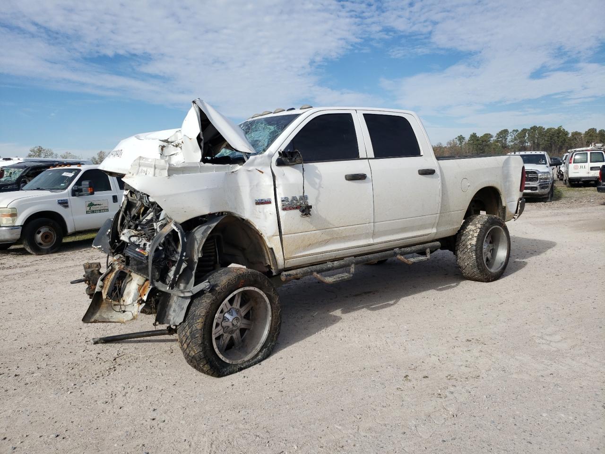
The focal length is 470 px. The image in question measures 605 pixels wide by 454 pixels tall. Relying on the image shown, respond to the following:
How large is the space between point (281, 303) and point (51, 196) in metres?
7.01

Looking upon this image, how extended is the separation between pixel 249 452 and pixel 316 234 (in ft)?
7.37

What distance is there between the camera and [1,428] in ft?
10.5

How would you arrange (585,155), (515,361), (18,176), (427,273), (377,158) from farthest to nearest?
(585,155) → (18,176) → (427,273) → (377,158) → (515,361)

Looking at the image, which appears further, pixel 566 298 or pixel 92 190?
pixel 92 190

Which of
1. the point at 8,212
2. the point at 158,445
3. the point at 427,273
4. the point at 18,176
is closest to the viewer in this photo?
the point at 158,445

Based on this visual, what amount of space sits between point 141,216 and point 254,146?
4.32ft

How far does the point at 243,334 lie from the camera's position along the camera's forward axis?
4.27 meters

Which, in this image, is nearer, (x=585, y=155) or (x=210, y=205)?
(x=210, y=205)

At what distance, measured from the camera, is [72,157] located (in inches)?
1416

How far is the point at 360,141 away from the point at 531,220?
348 inches

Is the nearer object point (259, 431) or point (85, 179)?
point (259, 431)

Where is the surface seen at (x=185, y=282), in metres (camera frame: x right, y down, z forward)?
(-0.95, 0.45, 3.80)

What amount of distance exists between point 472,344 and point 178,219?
2848 mm

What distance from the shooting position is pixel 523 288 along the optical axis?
6031 mm

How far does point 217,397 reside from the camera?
3.55m

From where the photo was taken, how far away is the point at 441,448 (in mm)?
2805

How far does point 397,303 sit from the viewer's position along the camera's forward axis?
18.4 feet

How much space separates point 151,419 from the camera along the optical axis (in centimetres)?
328

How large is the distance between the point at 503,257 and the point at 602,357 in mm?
2745

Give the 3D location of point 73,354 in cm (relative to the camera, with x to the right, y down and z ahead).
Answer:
(-217, 121, 442)

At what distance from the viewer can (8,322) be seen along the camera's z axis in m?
5.38

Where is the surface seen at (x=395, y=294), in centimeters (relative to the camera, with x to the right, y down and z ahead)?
(121, 87, 604)
